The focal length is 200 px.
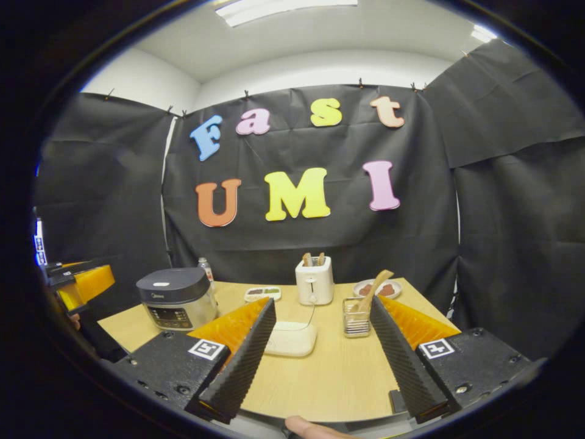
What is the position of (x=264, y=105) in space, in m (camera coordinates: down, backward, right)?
(-0.872, -1.109, -0.221)

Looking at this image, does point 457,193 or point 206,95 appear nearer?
point 457,193

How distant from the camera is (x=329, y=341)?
1.368 feet

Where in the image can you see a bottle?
(206, 268)

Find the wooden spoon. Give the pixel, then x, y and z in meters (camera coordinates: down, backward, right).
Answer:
(382, 278), at (0.173, -0.445, 0.228)

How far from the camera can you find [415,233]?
0.89 metres

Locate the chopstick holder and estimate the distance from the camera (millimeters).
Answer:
(357, 318), 420 millimeters

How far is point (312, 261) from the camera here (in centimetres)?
81.3

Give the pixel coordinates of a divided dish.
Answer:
(262, 294)

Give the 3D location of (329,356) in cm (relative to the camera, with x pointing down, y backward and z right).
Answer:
(37.2, -35.2, 7.5)

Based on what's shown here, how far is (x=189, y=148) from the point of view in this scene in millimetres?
1098

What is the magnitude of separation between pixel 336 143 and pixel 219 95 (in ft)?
3.39

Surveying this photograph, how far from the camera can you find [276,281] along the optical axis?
3.380 ft

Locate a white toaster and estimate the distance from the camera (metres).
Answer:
[314, 280], 0.652 metres

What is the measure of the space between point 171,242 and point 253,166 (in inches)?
28.86

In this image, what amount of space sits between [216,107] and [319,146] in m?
0.86

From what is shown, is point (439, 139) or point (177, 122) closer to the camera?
point (439, 139)

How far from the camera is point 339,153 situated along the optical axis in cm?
103.0

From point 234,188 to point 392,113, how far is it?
1130 millimetres

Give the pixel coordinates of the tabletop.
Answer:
(317, 378)

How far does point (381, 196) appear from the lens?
0.94 metres

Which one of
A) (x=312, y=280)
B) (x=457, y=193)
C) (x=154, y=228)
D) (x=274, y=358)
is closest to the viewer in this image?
(x=274, y=358)

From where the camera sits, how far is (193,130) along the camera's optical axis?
43.48 inches
